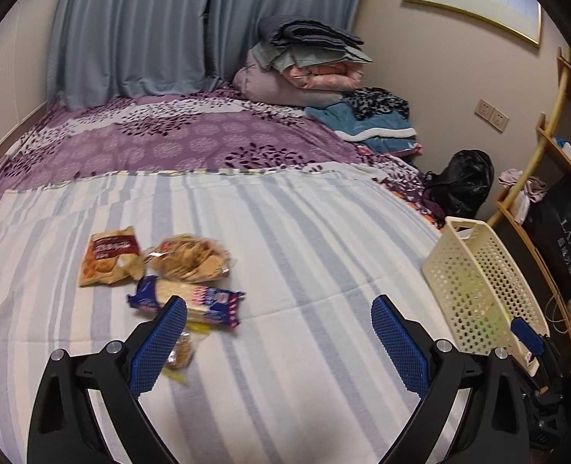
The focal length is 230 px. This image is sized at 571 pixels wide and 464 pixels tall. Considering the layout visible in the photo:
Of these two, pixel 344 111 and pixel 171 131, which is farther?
pixel 344 111

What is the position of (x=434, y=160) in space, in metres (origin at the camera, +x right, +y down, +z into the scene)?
(0.773, -0.368, 0.983)

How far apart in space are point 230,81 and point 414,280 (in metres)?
1.415

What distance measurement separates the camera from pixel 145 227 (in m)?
0.307

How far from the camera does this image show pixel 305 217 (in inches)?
15.84

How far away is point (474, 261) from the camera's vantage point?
240 mm

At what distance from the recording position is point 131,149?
569mm

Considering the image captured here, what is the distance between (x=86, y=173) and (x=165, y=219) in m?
0.414

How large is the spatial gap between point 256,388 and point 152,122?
92.2cm

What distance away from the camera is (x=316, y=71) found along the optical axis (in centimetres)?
98.9

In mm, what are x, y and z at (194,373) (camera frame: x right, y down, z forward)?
(-87, 137, 183)

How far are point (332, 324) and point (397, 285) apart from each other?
13.6cm

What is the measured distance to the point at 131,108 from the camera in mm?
786

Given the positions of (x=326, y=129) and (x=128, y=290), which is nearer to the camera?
(x=128, y=290)

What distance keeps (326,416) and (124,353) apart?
0.667ft

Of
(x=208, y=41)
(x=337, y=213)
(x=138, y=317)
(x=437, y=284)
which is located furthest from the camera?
(x=208, y=41)

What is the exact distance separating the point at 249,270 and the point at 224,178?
13.38 inches

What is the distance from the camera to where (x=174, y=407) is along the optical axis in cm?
15.0

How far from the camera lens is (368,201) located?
50.5cm

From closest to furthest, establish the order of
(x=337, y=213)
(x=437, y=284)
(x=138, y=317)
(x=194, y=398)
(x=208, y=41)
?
(x=194, y=398) < (x=138, y=317) < (x=437, y=284) < (x=337, y=213) < (x=208, y=41)

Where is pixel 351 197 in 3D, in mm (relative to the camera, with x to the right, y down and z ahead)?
(148, -76, 500)

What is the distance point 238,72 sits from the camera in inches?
44.66

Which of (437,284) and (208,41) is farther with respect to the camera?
(208,41)
